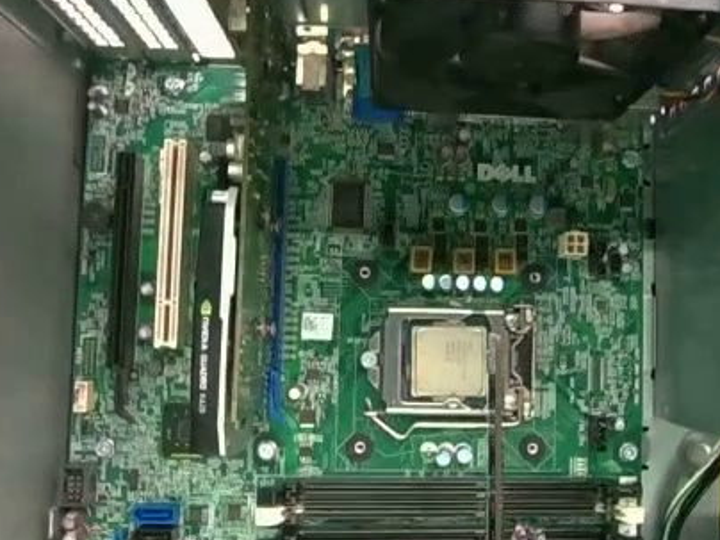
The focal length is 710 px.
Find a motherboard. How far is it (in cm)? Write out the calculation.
Pixel: (362, 334)
Endpoints: (74, 345), (647, 383)
Size in pixels = √((647 - 74)² + (383 - 345)²) = 574 px
Physical size ≈ 24.7 cm
Depth = focal length · physical size / size in pixels = 710 · 24.7 / 574 = 30.6 cm
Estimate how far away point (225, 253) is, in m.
0.232
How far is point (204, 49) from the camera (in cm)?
29.2
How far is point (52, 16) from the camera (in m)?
0.261
